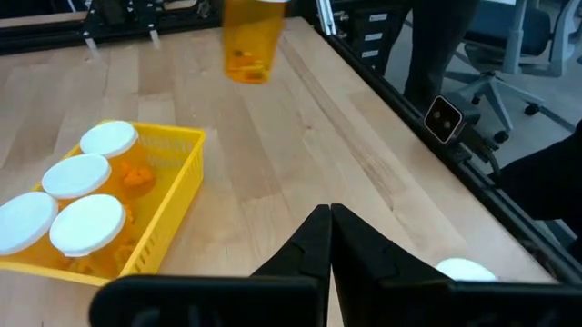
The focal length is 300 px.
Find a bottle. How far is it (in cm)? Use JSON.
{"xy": [253, 16], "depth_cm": 20.1}
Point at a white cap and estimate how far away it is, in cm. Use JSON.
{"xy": [29, 213], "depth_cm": 19.1}
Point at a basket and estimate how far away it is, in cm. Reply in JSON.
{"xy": [170, 142], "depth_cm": 28.5}
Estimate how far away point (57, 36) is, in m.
0.501
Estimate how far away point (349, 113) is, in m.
0.393
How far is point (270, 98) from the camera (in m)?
0.414
